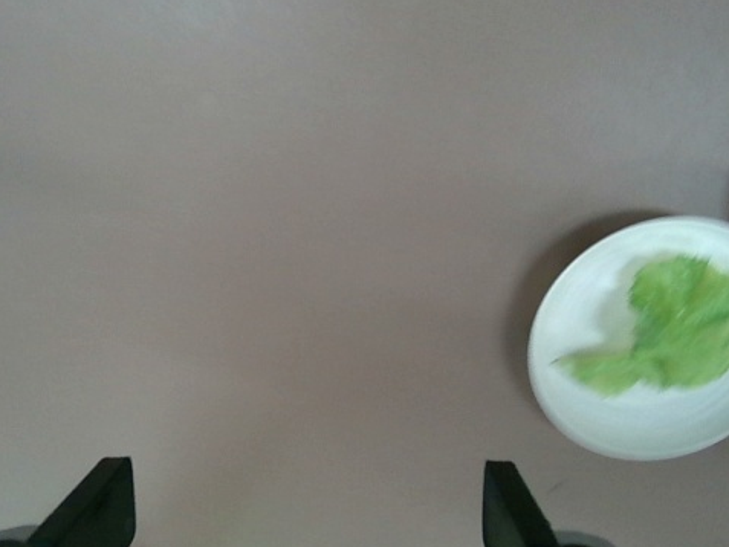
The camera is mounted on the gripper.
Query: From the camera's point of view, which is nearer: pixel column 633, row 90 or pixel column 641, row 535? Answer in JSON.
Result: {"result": "pixel column 633, row 90"}
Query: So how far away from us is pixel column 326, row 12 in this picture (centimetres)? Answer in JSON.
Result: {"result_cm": 47.4}
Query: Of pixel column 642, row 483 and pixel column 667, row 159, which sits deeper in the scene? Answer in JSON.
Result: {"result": "pixel column 642, row 483"}
